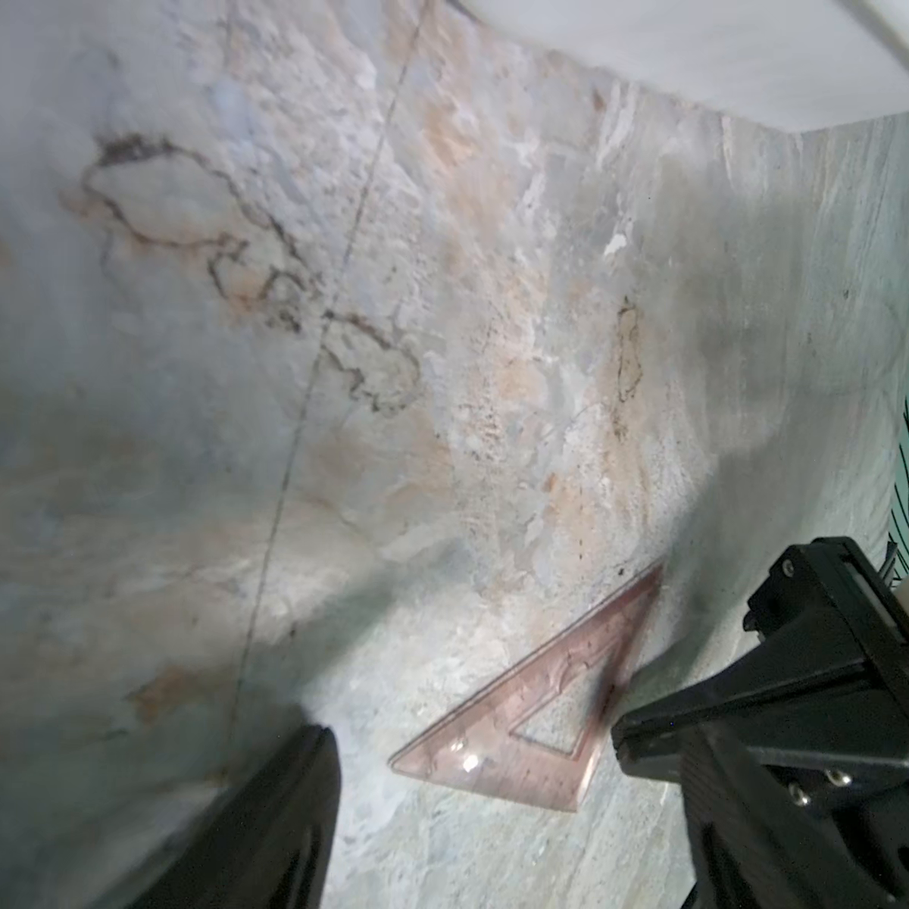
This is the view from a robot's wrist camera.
Distance from the fingertips to the set square at pixel (501, 763): 5.0 centimetres.
